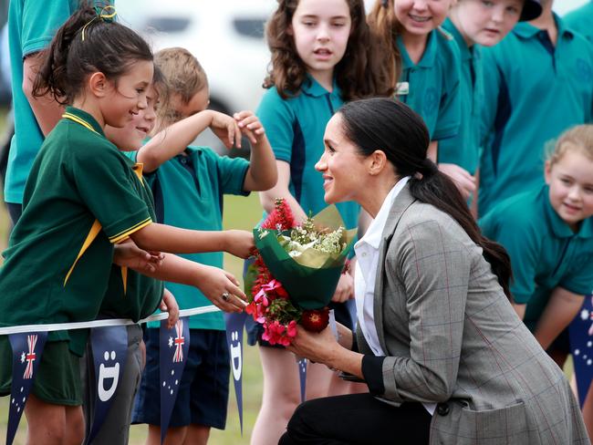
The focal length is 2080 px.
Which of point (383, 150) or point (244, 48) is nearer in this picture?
point (383, 150)

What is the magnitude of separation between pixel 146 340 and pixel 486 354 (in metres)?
2.38

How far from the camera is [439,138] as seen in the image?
36.8ft

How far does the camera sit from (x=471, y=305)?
712cm

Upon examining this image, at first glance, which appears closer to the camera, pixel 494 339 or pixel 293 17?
pixel 494 339

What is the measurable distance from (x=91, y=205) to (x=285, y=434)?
1.31m

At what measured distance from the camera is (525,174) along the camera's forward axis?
12.4 metres

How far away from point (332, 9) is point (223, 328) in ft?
5.89

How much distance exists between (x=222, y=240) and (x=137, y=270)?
34cm

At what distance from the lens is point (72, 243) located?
7086 millimetres

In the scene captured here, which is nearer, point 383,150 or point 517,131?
point 383,150

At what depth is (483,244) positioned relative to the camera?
7.44 m

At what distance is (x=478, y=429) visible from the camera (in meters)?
6.97

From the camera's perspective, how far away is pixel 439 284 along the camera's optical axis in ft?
22.8

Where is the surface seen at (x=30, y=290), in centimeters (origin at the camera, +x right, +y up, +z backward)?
(-90, -23, -705)

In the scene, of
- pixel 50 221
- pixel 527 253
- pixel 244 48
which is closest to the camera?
pixel 50 221

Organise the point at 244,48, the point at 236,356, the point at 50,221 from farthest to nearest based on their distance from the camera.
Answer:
1. the point at 244,48
2. the point at 236,356
3. the point at 50,221

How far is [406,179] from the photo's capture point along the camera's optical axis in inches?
302

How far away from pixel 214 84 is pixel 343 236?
23.7 metres

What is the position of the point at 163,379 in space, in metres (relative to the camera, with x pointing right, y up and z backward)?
(-0.55, -0.65, -8.60)

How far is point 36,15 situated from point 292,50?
2503mm

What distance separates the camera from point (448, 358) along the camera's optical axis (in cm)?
694

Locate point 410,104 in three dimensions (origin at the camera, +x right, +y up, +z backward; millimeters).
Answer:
(598, 617, -10852)
